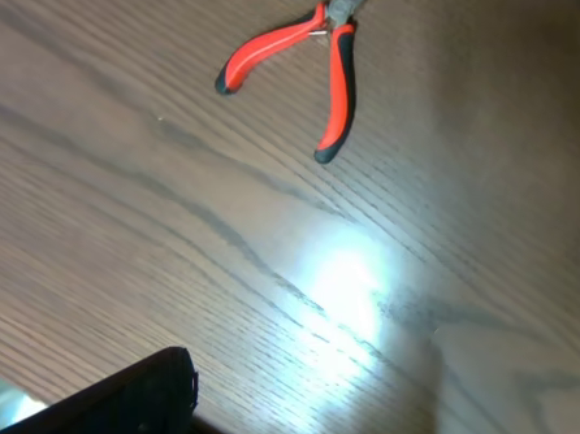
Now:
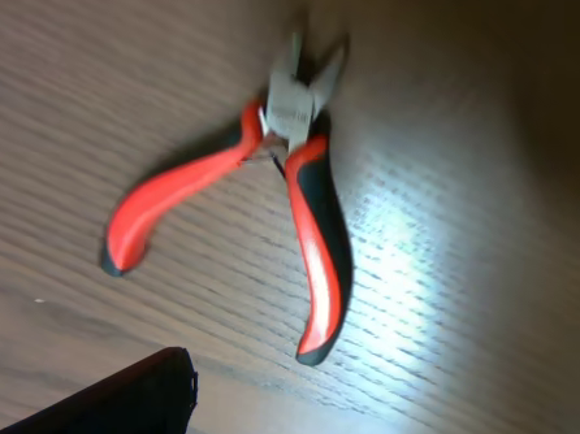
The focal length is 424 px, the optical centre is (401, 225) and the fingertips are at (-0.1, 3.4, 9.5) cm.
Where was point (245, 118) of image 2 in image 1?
[317, 8]
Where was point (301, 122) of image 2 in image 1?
[344, 14]
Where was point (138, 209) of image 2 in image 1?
[248, 52]
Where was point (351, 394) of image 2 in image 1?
[339, 200]
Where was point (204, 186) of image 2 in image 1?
[288, 44]
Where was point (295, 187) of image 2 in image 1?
[335, 46]
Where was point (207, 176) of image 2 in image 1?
[292, 35]
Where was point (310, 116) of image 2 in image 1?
[349, 12]
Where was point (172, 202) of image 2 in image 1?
[269, 49]
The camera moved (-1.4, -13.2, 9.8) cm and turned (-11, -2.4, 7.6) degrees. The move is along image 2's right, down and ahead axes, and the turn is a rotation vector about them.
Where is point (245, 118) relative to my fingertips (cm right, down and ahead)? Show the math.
In image 1: (317, 8)
Lens distortion: small
Without the rotation = (317, 8) rotated by (11, 2.4, -7.6) degrees = (289, -90)
Shift in y = -90 − 118 = -208 px
Pixels from centre = -90 − 225 = -315 px
Depth = (focal length × move down − pixels from centre × move ahead) / shift = (424 × (-13.2) − (-315) × 9.8) / (-208) = (-5596.8 − (-3087)) / (-208) = -2509.8 / (-208) = 12.1 cm
Right of the camera = (x − centre x) × depth / focal length = (245 − 401) × 12.1 / 424 = -4.5 cm
Down from the camera = (y − centre y) × depth / focal length = (118 − 225) × 12.1 / 424 = -3.1 cm
Offset = (right, down, depth) − fingertips = (-4.5, -3.1, 12.1) − (-0.1, 3.4, 9.5) = (-4.4, -6.5, 2.6) cm
Between the fingers? no
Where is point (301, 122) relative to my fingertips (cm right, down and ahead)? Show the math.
In image 1: (344, 14)
Lens distortion: small
Without the rotation = (344, 14) rotated by (11, 2.4, -7.6) degrees = (320, -88)
Shift in y = -88 − 122 = -210 px
Pixels from centre = -88 − 225 = -313 px
Depth = (focal length × move down − pixels from centre × move ahead) / shift = (424 × (-13.2) − (-313) × 9.8) / (-210) = (-5596.8 − (-3067.4)) / (-210) = -2529.4 / (-210) = 12.0 cm
Right of the camera = (x − centre x) × depth / focal length = (301 − 401) × 12.0 / 424 = -2.8 cm
Down from the camera = (y − centre y) × depth / focal length = (122 − 225) × 12.0 / 424 = -2.9 cm
Offset = (right, down, depth) − fingertips = (-2.8, -2.9, 12.0) − (-0.1, 3.4, 9.5) = (-2.7, -6.3, 2.5) cm
Between the fingers? no
